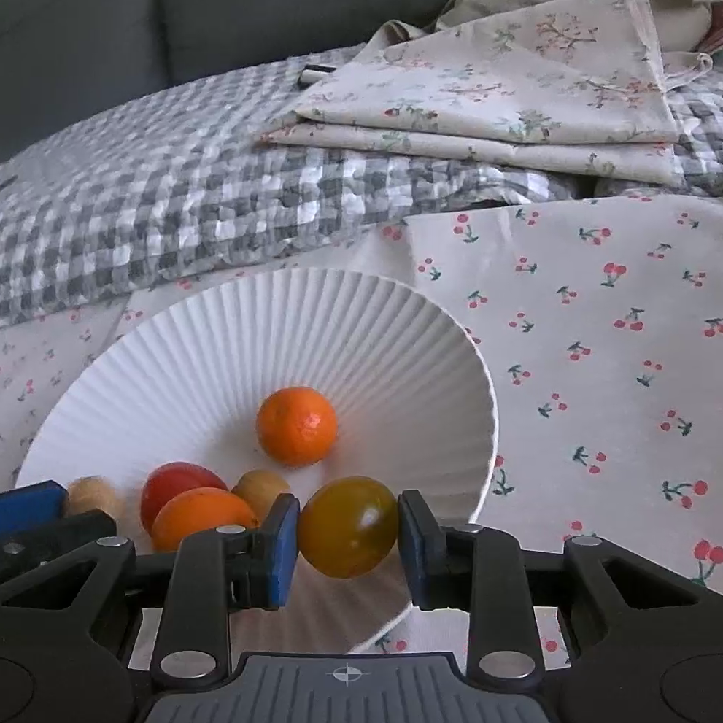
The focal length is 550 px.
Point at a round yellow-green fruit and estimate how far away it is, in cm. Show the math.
Pixel: (349, 513)
Edge pixels: (348, 478), (348, 578)
Size in the image = 578 - 478 = 100 px
Actual size: about 2.5 cm
Depth = focal length * actual size / size in the image = 550 * 2.5 / 100 = 13.8 cm
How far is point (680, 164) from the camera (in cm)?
28.5
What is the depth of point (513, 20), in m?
0.397
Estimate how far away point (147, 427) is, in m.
0.258
